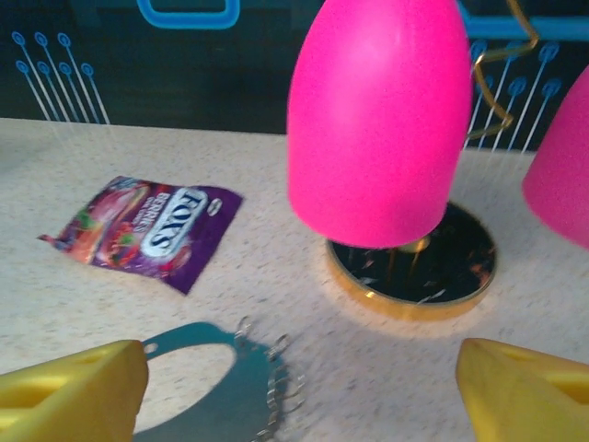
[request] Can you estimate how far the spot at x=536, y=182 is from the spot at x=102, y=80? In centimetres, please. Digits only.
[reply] 56.5
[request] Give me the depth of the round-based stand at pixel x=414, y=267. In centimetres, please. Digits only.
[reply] 30.9
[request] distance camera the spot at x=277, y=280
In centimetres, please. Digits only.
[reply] 33.0
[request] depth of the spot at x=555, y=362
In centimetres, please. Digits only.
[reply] 7.5
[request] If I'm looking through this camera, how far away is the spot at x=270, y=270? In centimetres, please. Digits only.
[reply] 34.0
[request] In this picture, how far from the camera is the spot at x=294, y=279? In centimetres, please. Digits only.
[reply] 33.0
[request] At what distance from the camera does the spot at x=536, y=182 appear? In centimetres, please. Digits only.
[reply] 17.9
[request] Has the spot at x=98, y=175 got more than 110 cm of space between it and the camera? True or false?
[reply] False.
